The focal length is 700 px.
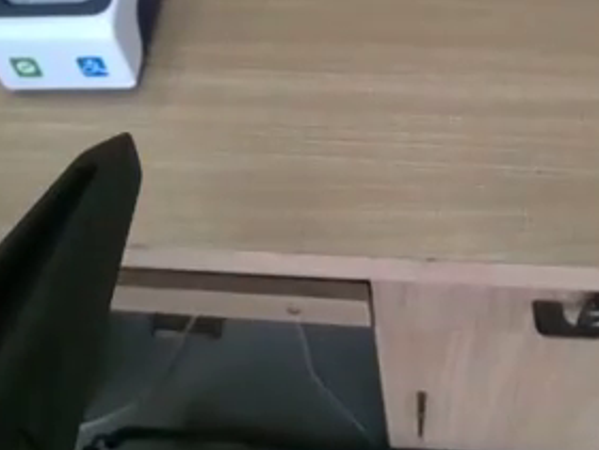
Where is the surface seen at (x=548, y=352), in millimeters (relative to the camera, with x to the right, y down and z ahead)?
(217, 110, 593)

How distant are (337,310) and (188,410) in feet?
2.026

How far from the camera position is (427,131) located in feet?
1.437

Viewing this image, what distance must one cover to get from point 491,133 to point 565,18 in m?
0.119

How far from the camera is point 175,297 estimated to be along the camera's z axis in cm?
51.8

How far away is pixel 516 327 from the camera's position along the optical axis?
1.796ft

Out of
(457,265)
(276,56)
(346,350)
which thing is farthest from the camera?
(346,350)

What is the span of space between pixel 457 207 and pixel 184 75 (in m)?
0.209

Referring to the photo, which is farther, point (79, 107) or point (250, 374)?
point (250, 374)

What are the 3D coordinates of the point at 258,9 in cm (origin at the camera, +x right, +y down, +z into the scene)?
(-2.9, -15.9, 50.7)

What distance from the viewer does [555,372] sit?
638 mm

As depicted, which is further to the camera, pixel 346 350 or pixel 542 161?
pixel 346 350

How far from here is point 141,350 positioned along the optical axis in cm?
113.0

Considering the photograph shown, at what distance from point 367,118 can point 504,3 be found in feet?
0.471

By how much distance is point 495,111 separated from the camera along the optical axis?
44.0cm

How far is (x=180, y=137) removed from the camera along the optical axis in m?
0.456

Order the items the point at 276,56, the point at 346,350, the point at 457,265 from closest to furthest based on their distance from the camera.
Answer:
the point at 457,265
the point at 276,56
the point at 346,350

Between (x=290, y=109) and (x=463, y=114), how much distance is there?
0.113 meters

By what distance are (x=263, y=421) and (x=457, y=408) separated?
365 millimetres

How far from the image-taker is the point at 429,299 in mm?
506

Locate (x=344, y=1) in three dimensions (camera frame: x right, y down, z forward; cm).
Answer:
(3.4, -16.5, 50.2)

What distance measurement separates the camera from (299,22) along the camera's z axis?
0.497m
